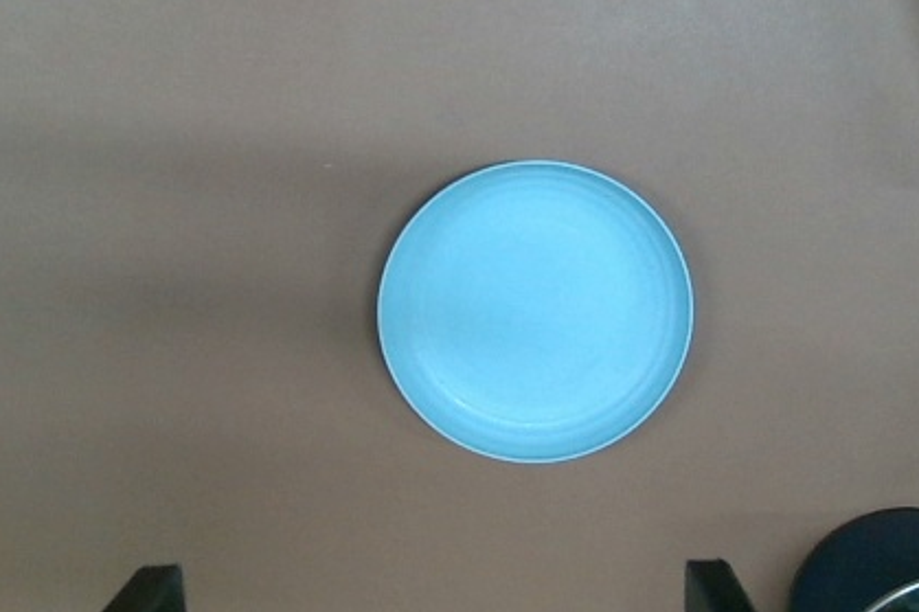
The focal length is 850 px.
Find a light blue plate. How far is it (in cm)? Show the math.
Location: (536, 303)
Opposite edges: (380, 311), (691, 311)
Span in the image = 691 - 380 = 311 px
True span ≈ 20.0 cm
Distance from the camera = focal length * true span / span in the image = 850 * 20.0 / 311 = 54.7 cm
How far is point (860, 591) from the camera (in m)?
0.52
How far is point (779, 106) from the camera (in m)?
0.53
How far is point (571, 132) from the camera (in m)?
0.54
